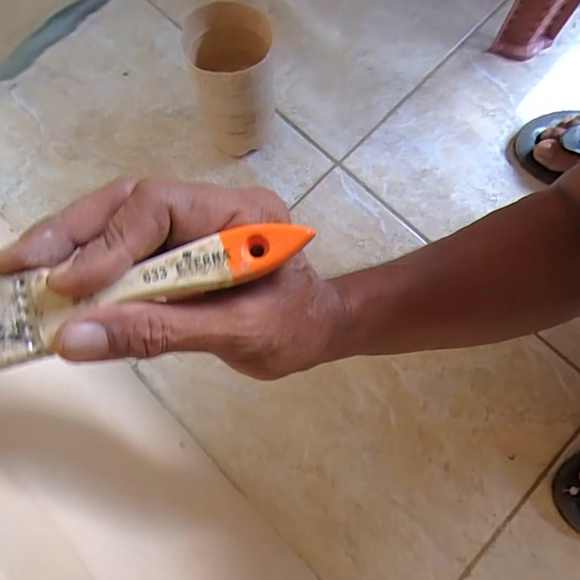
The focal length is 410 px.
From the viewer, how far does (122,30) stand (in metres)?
0.527

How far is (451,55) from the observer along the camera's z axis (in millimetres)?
545

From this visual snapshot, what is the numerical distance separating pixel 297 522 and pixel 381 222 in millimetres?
342

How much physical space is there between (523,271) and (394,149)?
0.307 m

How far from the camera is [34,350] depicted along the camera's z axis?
0.498 ft

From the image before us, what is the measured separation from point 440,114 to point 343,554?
0.519 meters

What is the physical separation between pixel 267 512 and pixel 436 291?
0.318 m

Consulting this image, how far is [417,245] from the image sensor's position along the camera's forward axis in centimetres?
49.0

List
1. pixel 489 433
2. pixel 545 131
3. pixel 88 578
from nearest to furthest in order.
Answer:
pixel 88 578 → pixel 489 433 → pixel 545 131

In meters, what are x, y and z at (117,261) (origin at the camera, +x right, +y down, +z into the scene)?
(-0.062, -0.010, 0.147)

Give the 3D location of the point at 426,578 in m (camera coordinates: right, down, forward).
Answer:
(0.137, 0.290, 0.420)

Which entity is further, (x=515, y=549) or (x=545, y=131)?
(x=545, y=131)

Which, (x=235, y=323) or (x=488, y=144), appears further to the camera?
(x=488, y=144)

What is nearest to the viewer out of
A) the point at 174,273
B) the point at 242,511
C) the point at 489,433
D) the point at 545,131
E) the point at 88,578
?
the point at 174,273

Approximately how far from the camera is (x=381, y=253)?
0.490 meters

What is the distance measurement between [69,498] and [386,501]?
12.87 inches

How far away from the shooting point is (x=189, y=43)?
397 mm

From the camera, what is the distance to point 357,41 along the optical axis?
544 mm

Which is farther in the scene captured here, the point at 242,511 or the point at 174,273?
the point at 242,511

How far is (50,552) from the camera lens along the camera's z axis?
0.586ft

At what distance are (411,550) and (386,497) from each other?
0.055 metres

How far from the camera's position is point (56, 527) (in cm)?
19.2

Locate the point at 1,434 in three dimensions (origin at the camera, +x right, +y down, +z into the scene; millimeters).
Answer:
(-145, 73, 206)
